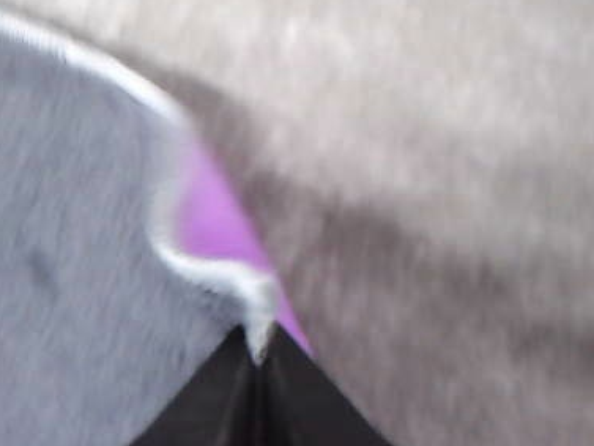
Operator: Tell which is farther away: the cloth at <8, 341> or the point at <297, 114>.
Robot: The cloth at <8, 341>.
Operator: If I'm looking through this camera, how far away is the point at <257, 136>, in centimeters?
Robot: Approx. 16.2 cm.
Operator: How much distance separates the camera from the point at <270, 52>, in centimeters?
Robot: Approx. 16.4 cm.
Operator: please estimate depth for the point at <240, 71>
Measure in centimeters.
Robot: Approx. 16.8 cm.
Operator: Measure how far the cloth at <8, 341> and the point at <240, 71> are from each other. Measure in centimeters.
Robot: Approx. 9.9 cm.
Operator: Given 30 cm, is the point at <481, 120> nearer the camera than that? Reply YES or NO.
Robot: YES.
